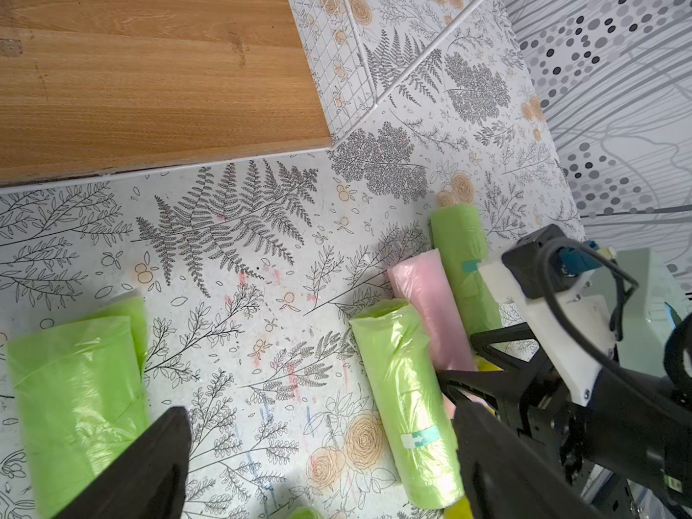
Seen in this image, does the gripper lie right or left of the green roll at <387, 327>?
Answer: Left.
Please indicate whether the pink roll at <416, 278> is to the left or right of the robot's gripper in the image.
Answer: Right.
